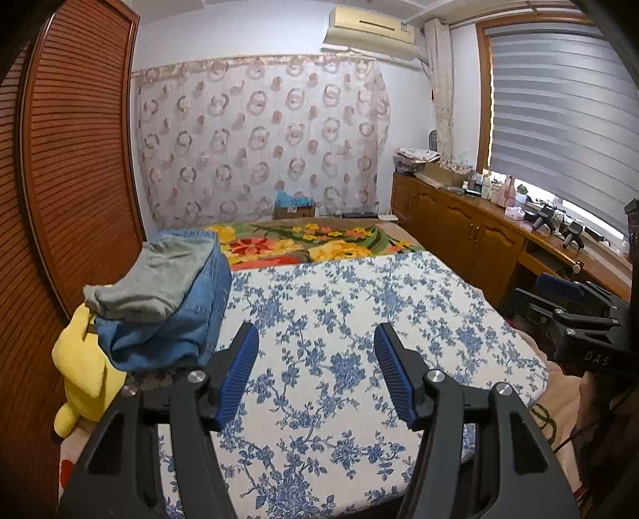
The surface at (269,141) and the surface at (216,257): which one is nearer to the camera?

Should be the surface at (216,257).

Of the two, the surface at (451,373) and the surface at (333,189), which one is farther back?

It would be the surface at (333,189).

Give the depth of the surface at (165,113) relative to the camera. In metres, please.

Somewhere near 1.49 meters.

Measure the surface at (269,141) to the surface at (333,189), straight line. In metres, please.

That's roughly 0.73 meters.

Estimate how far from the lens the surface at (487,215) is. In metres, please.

It's roughly 1.23 meters from the lens.

